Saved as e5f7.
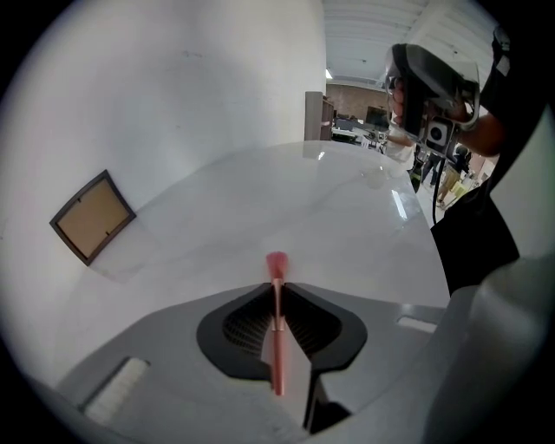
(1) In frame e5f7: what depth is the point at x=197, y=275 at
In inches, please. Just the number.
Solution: 5.5
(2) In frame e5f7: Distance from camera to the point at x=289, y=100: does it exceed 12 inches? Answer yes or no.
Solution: yes
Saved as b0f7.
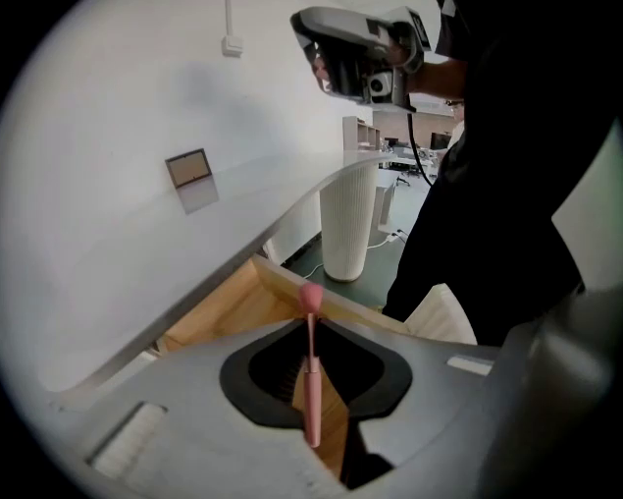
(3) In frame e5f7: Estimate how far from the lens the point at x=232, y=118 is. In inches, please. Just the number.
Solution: 14.7
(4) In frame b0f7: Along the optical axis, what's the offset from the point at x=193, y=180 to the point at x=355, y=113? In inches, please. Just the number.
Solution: 27.0
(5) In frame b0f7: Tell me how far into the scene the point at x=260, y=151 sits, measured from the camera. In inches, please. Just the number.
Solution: 25.2
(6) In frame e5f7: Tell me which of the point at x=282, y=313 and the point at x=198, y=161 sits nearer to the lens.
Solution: point at x=282, y=313
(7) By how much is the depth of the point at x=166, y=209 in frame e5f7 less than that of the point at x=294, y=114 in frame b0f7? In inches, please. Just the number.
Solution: 18.2
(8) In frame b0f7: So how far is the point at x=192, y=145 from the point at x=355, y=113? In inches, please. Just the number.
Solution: 59.8
